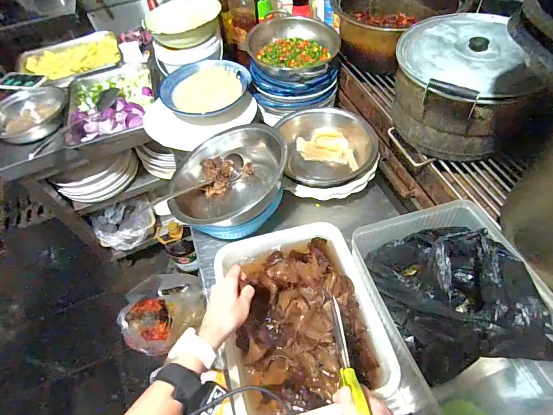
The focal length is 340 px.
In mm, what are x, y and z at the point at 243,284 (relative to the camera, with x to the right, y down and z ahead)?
(-52, 123, 557)

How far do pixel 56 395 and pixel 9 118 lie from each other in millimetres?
1226

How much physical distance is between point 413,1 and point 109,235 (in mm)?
1414

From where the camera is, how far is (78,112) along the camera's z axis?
1.128 meters

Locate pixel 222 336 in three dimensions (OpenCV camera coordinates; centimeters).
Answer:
(-7.4, 17.7, 48.1)

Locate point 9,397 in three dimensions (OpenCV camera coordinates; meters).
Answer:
(-1.101, 0.784, 1.468)

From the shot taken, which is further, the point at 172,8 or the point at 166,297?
the point at 166,297

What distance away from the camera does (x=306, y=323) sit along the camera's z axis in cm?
57.7

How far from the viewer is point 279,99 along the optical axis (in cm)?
93.1

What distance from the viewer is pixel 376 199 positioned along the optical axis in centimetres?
88.4

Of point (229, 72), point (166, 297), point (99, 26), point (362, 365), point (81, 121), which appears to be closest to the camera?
point (362, 365)

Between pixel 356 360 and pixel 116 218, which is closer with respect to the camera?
pixel 356 360

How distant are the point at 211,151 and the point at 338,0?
0.535 m

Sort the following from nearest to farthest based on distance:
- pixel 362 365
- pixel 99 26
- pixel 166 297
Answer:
pixel 362 365 < pixel 166 297 < pixel 99 26

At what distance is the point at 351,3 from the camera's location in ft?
3.429

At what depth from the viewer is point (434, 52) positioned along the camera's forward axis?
648 millimetres

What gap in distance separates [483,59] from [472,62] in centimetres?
2.0

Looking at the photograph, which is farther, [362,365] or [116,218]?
[116,218]

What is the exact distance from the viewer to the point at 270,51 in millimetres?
995

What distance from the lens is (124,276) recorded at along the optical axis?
1.716 metres

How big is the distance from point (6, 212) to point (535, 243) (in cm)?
239.3

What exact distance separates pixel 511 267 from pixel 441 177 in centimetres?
28.0

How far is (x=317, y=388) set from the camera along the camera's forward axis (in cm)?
56.2
